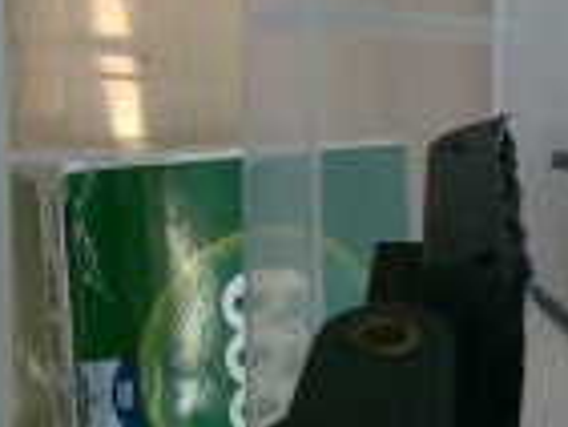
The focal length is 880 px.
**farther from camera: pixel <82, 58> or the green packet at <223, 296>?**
The farther one is pixel <82, 58>.

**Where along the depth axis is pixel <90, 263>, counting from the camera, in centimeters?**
I'd say 17.7 centimeters.

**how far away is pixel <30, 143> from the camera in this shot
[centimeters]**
I'd estimate 24.6 centimeters.

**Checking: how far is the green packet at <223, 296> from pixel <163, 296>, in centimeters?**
I get 1.2 centimeters.

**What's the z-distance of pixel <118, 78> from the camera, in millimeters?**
The camera is 253 millimeters from pixel <118, 78>.

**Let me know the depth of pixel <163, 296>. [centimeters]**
The depth is 18.2 centimeters.

